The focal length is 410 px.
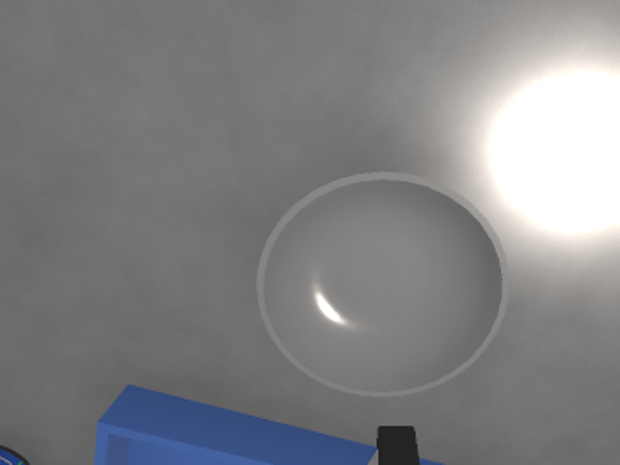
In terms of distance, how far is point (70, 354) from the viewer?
0.248 m

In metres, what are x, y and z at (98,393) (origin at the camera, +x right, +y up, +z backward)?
(-0.123, -0.096, -0.256)

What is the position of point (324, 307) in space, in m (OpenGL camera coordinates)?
(0.008, -0.039, -0.209)

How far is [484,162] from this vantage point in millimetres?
181

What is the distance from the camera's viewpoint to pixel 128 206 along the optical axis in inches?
8.38

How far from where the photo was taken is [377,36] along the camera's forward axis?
0.564 feet

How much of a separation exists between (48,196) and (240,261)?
3.69 inches

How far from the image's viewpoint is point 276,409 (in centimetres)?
24.3

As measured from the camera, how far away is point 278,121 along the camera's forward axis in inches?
7.44

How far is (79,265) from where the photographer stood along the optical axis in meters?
0.228

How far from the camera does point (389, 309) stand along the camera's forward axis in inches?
8.15
